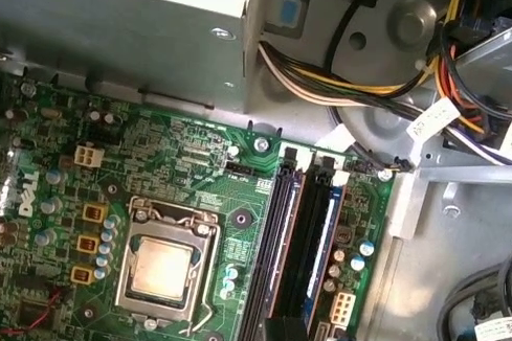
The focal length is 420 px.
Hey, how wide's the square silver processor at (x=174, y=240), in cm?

about 5.0 centimetres

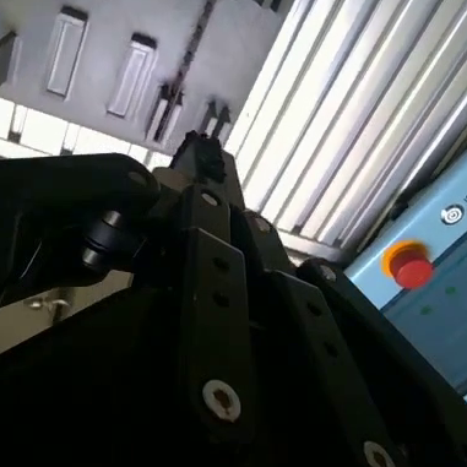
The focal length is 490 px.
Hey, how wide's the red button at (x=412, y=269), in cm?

about 2.7 centimetres

